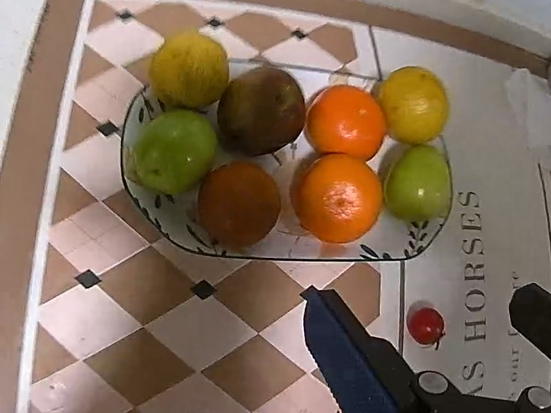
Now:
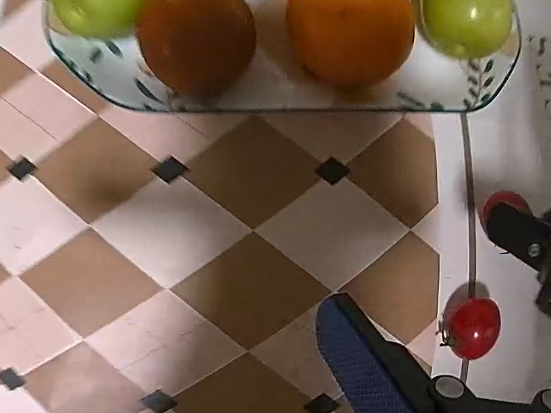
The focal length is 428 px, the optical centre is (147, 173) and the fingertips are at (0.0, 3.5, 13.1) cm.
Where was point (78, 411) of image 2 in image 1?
out of view
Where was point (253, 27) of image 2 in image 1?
[279, 204]
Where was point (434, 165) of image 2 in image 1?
[378, 292]
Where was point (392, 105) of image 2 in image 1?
[358, 256]
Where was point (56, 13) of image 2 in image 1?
[133, 167]
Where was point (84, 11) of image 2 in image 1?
[163, 175]
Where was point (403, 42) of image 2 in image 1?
[373, 218]
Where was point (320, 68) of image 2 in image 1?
[314, 229]
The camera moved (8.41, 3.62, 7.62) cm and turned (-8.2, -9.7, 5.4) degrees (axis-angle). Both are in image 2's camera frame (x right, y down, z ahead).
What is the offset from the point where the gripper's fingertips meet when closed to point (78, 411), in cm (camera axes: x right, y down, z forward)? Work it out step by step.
Match in image 1: out of view, so can't triangulate
Depth by eye ≈ 19.9 cm
Right of the camera ≈ -3.6 cm
Down from the camera ≈ 12.6 cm
Offset = (right, down, depth) - fingertips = (-3.6, 12.6, 19.9) - (0.0, 3.5, 13.1) = (-3.6, 9.1, 6.8) cm
Between the fingers? no
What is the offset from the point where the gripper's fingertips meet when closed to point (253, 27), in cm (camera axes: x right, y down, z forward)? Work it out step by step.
Match in image 1: (279, 204)
Lens distortion: significant, but it mostly cancels in the depth
Without the rotation = (279, 204) rotated by (8.2, 9.7, -5.4) degrees = (364, 126)
Parallax in x = 364 - 253 = 111 px
Pixels from centre = 364 - 147 = 217 px
Depth = (focal length * move right - pixels from centre * move ahead) / parallax = (428 * 8.41 - 217 * 7.62) / 111 = (3599.48 - 1653.54) / 111 = 1945.94 / 111 = 17.5 cm
Right of the camera ≈ 4.7 cm
Down from the camera ≈ -6.4 cm
Offset = (right, down, depth) - fingertips = (4.7, -6.4, 17.5) - (0.0, 3.5, 13.1) = (4.7, -9.9, 4.4) cm
Between the fingers? no
